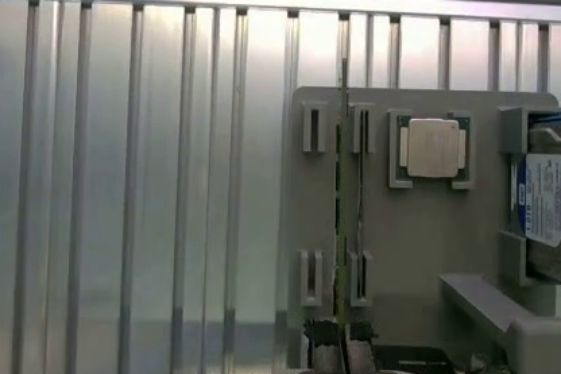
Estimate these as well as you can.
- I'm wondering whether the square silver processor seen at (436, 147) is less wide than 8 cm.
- Yes
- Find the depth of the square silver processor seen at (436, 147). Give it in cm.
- 39.4 cm
